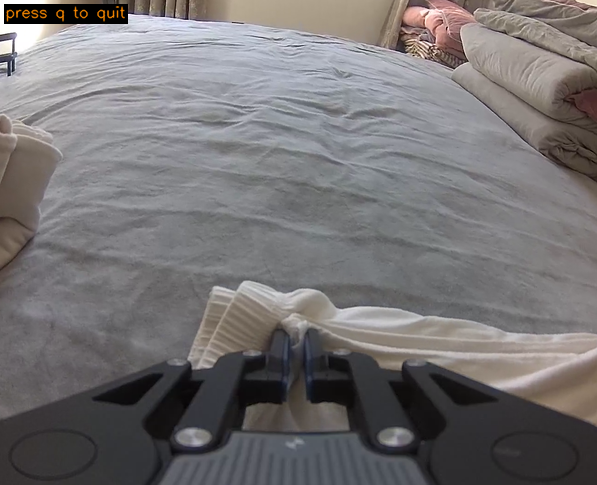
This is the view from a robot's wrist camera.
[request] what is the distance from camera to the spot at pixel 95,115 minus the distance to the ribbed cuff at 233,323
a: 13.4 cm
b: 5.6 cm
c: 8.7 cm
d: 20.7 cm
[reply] d
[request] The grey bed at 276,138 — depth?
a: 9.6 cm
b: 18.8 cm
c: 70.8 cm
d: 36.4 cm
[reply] d
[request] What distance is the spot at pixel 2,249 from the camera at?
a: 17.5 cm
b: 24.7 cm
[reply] a
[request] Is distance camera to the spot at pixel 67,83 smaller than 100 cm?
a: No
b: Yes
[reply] b
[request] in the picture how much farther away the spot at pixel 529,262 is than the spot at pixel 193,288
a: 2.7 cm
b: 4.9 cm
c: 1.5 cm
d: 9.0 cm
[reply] d
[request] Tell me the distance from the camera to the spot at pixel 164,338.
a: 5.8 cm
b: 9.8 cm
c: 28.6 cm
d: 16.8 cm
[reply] d
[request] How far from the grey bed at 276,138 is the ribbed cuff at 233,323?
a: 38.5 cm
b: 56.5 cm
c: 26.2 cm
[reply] c
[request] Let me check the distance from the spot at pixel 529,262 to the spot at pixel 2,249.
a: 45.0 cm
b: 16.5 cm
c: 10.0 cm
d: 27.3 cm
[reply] a
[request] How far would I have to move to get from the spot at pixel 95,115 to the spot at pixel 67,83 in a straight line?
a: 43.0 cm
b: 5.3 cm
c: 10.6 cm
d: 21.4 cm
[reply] d
